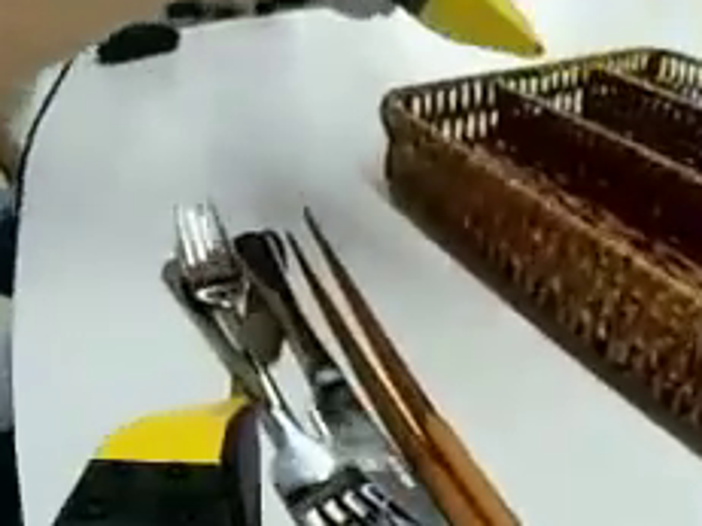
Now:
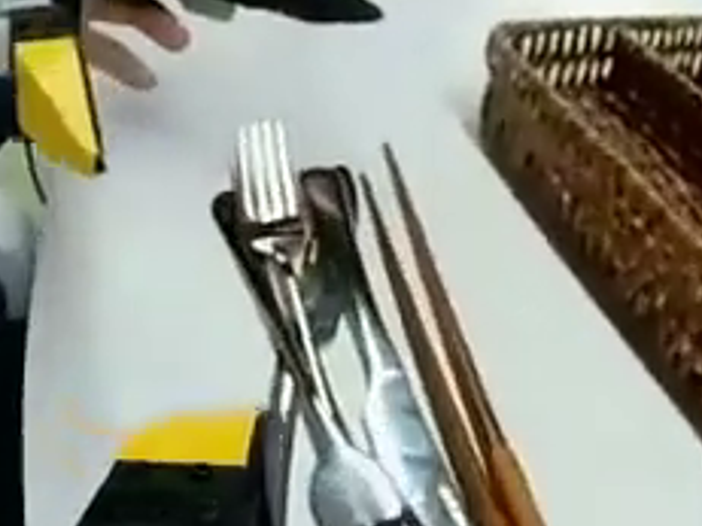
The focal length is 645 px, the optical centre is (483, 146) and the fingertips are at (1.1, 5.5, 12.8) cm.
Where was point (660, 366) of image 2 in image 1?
[567, 337]
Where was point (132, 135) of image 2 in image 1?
[81, 230]
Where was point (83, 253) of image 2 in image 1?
[51, 325]
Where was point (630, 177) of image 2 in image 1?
[521, 196]
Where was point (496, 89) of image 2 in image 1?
[395, 147]
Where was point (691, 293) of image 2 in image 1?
[578, 267]
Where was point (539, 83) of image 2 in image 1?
[430, 133]
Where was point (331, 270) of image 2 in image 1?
[270, 309]
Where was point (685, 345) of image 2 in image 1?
[584, 315]
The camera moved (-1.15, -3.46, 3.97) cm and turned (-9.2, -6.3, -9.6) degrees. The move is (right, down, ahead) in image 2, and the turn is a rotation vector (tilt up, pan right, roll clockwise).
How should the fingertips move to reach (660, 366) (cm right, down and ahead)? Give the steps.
In image 1: (567, 337)
Lens distortion: noticeable, but triangulation still works here
Without the rotation = (567, 337) rotated by (9.2, 6.3, 9.6) degrees = (612, 248)
Disparity in y = 248 - 366 = -118 px
Pixels from centre = 248 - 146 = 102 px
Depth = (focal length · move down - pixels from centre · move ahead) / disparity = (645 · (-3.46) - 102 · 3.97) / (-118) = (-2231.7 - 404.94) / (-118) = -2636.64 / (-118) = 22.3 cm
Right of the camera ≈ 6.6 cm
Down from the camera ≈ 8.2 cm
From the fingertips = (right, down, depth) - fingertips = (6.6, 8.2, 22.3) - (1.1, 5.5, 12.8) = (5.5, 2.7, 9.5) cm
Between the fingers? no
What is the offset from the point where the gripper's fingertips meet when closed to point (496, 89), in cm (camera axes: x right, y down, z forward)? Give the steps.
In image 1: (395, 147)
Lens distortion: small
Without the rotation = (395, 147) rotated by (9.2, 6.3, 9.6) degrees = (475, 34)
Disparity in y = 34 - 89 = -55 px
Pixels from centre = 34 - 146 = -112 px
Depth = (focal length · move down - pixels from centre · move ahead) / disparity = (645 · (-3.46) - (-112) · 3.97) / (-55) = (-2231.7 - (-444.64)) / (-55) = -1787.06 / (-55) = 32.5 cm
Right of the camera = (x - centre x) · depth / focal length = (496 - 483) · 32.5 / 645 = 0.7 cm
Down from the camera = (y - centre y) · depth / focal length = (89 - 146) · 32.5 / 645 = -2.9 cm
From the fingertips = (right, down, depth) - fingertips = (0.7, -2.9, 32.5) - (1.1, 5.5, 12.8) = (-0.4, -8.4, 19.7) cm
Between the fingers? no
